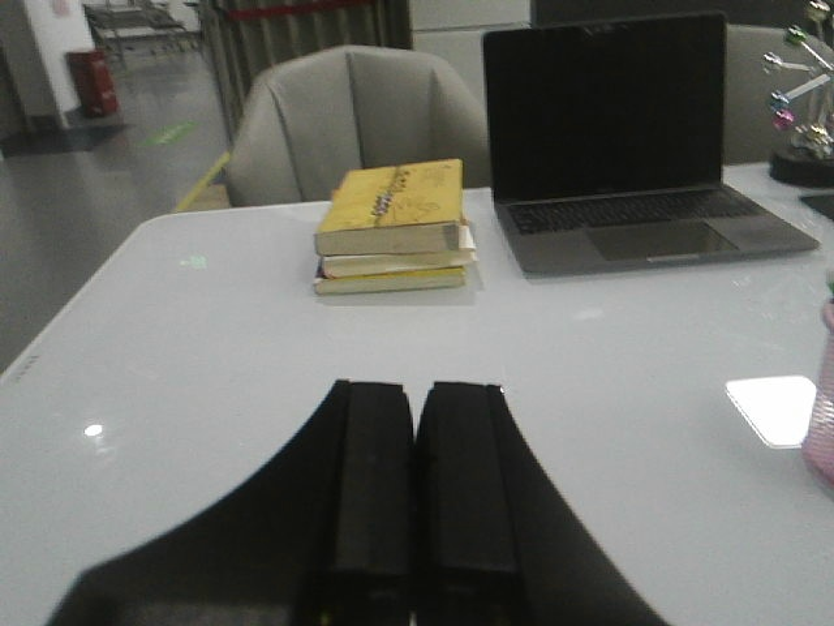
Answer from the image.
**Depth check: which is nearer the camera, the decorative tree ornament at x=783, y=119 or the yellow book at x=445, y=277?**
yellow book

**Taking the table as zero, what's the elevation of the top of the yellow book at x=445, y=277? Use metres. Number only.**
0.016

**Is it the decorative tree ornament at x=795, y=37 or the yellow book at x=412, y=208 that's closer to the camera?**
yellow book

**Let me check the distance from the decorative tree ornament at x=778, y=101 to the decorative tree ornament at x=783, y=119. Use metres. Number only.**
0.040

